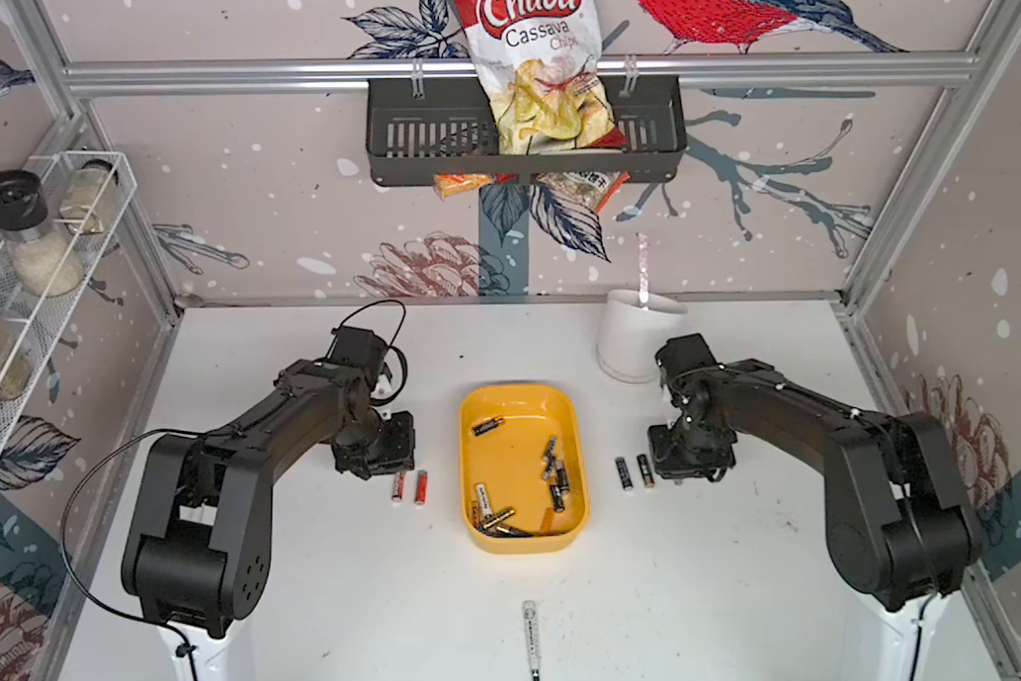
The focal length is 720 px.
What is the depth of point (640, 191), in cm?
115.2
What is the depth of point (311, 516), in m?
0.97
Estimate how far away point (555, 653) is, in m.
0.85
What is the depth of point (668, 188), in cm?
114.4
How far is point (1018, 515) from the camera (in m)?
0.92
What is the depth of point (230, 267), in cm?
123.6
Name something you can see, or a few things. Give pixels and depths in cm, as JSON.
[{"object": "black wire basket", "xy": [415, 135], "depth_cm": 96.0}, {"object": "Chuba cassava chips bag", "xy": [528, 10], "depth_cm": 83.6}]
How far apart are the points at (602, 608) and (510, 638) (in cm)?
12.2
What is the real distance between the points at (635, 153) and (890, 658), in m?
0.65
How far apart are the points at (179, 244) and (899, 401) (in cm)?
120.3
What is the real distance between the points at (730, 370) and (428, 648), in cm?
48.1
